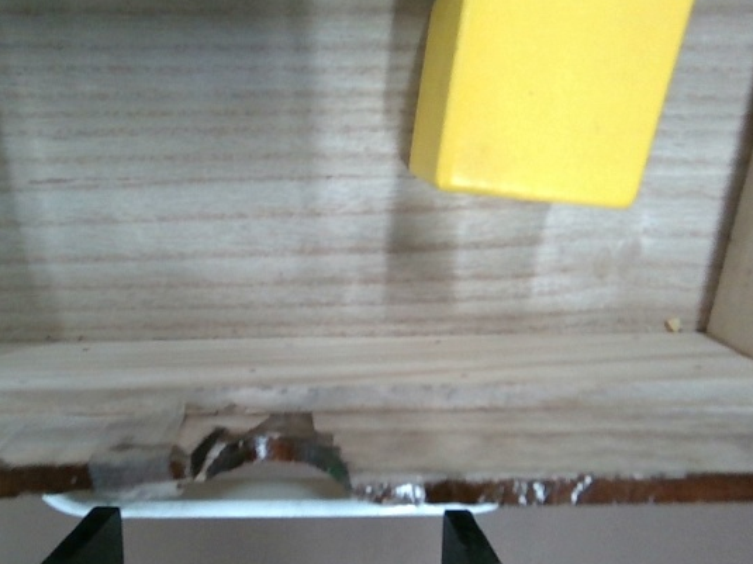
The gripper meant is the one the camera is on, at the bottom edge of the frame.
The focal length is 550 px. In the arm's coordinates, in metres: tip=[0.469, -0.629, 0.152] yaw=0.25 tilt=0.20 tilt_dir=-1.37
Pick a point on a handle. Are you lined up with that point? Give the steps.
Handle: at (270, 507)
Spot straight below the gripper: (285, 509)
Error right in the image ≈ -0.005 m
Error up in the image ≈ 0.000 m
Image right, in the arm's axes = (cos(yaw), sin(yaw)) = (cos(0.25), sin(0.25)) = (0.969, 0.247)
Image up, in the arm's axes = (-sin(yaw), cos(yaw)) = (-0.247, 0.969)
Move = error right × image right + error up × image up = -0.005 × (0.969, 0.247) + 0.000 × (-0.247, 0.969) = (-0.005, -0.001) m
Goal = tip + move = (0.469, -0.629) + (-0.005, -0.001) = (0.464, -0.630) m
Length of the move = √((-0.005)² + (-0.001)²) = 0.005 m
Lined up (within 0.02 m)? 0.005 < 0.02, so yes
